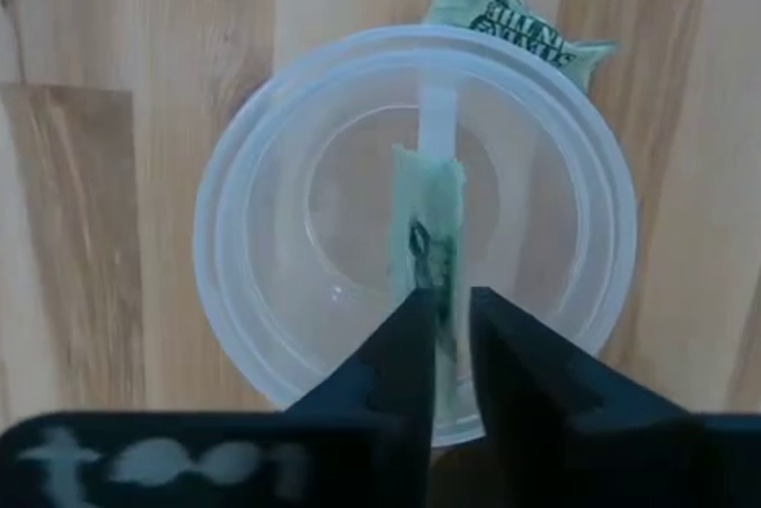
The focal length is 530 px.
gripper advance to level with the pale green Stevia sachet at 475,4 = 78 mm
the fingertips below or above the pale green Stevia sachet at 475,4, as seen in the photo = Below
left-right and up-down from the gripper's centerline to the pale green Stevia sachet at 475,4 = Right 10 mm, up 63 mm
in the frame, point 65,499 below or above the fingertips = Below
